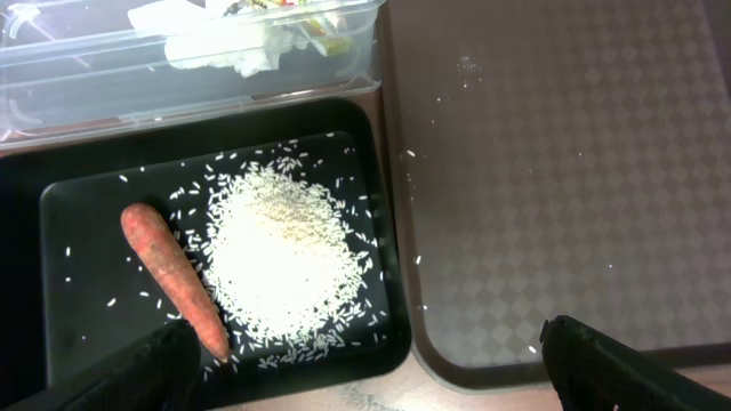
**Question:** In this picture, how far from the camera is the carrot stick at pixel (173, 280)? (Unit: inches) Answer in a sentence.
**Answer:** In camera coordinates, the carrot stick at pixel (173, 280) has a depth of 9.9 inches.

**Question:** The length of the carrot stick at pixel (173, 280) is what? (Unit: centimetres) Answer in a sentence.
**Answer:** In the real world, the longest dimension of the carrot stick at pixel (173, 280) is about 12.8 centimetres.

